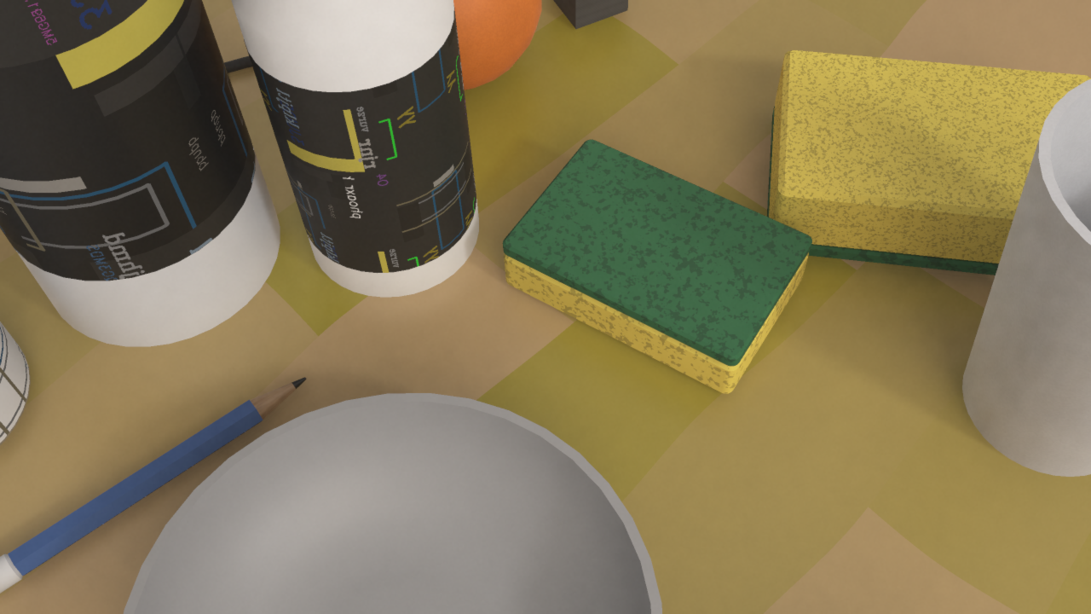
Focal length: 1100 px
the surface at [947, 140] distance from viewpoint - 39cm
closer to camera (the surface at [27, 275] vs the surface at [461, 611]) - the surface at [461, 611]
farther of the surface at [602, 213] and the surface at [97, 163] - the surface at [602, 213]
